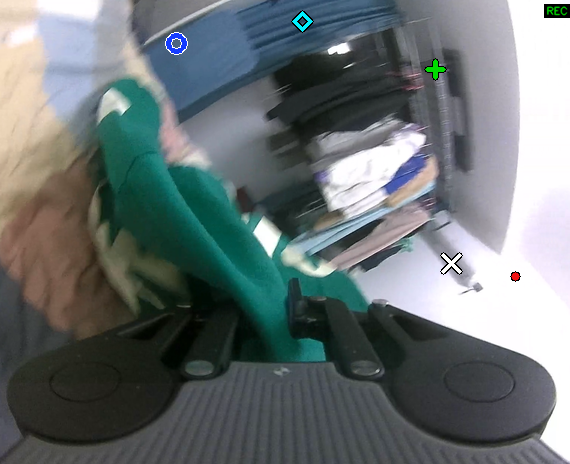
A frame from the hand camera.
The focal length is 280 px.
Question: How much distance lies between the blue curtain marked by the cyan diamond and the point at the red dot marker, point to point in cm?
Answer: 313 cm

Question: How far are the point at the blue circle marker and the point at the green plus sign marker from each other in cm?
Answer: 176 cm

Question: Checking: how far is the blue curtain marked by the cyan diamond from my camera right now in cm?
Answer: 195 cm

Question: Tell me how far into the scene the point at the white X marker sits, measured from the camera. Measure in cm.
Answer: 245 cm

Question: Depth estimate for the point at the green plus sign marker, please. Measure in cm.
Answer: 159 cm

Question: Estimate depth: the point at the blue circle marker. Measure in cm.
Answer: 112 cm

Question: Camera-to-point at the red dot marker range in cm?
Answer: 203 cm

